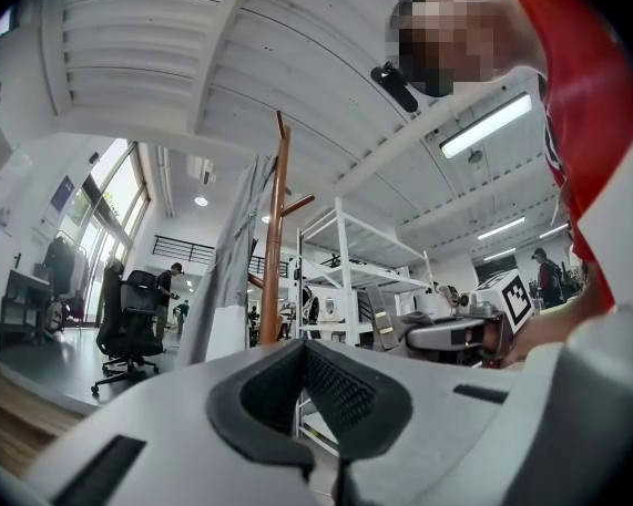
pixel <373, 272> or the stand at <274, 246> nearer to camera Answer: For pixel <373, 272> versus the stand at <274, 246>, closer to the camera is the stand at <274, 246>.
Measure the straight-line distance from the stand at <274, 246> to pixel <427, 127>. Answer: Measured point to point, the stand at <274, 246> and pixel <427, 127> are 2.05 m apart.
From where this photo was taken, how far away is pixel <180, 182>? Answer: The distance from the camera to pixel <180, 182> is 3.99 m.
